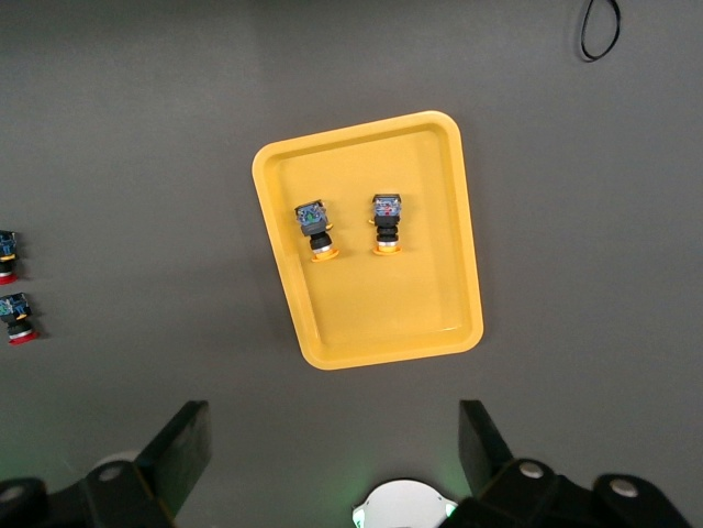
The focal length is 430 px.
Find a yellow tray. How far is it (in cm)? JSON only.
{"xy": [365, 308], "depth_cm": 63.0}
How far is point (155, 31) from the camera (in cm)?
52.7
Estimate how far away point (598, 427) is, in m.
0.665
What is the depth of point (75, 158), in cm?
59.1
